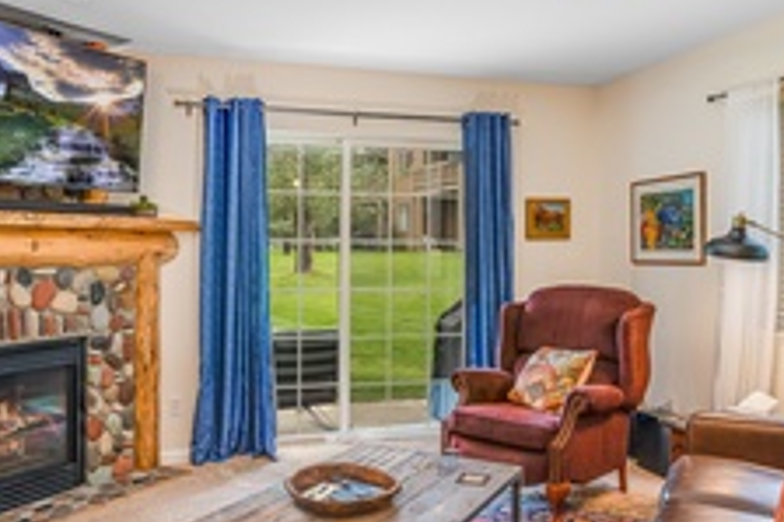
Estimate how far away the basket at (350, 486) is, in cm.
223.9
